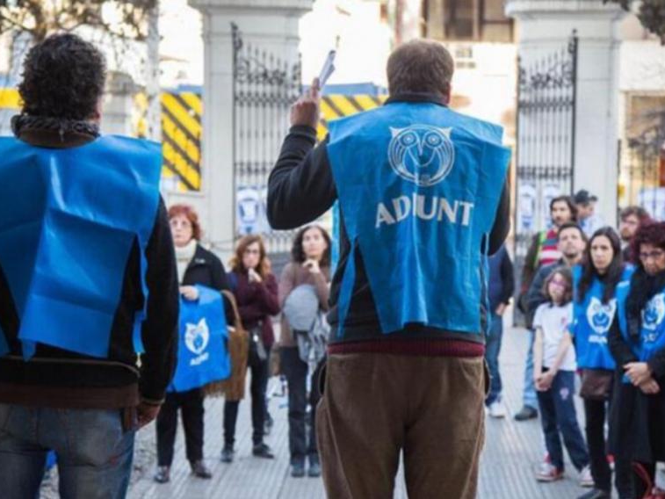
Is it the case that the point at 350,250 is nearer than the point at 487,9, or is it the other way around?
the point at 350,250

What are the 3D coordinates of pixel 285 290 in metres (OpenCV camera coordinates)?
(-0.32, 0.28, 11.73)

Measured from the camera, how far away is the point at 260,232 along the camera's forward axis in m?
21.1

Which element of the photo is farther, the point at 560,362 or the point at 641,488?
the point at 560,362

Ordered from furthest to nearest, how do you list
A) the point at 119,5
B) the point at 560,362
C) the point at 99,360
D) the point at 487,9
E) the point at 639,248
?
1. the point at 487,9
2. the point at 119,5
3. the point at 560,362
4. the point at 639,248
5. the point at 99,360

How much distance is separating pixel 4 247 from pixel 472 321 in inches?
59.4

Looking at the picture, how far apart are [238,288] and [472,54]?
35823mm

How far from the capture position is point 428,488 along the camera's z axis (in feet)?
18.2

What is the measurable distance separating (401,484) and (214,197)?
1055cm

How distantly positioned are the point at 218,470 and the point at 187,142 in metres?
15.1

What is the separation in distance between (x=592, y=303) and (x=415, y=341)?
17.1 ft

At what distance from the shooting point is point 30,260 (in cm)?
505

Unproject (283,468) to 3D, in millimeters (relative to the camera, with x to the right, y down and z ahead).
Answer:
(-336, 1499, 11737)

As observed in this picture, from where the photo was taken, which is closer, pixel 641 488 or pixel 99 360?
pixel 99 360

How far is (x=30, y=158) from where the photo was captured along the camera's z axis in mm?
5065

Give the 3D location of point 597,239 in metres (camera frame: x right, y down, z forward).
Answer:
(1.64, -0.06, 10.57)

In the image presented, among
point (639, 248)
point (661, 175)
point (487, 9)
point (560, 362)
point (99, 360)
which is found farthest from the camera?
point (487, 9)

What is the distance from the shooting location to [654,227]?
30.7ft

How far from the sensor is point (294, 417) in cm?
1151

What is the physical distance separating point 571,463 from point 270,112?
989 centimetres

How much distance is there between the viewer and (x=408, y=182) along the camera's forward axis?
18.0 ft

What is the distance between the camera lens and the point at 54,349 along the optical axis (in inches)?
197

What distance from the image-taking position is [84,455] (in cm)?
490
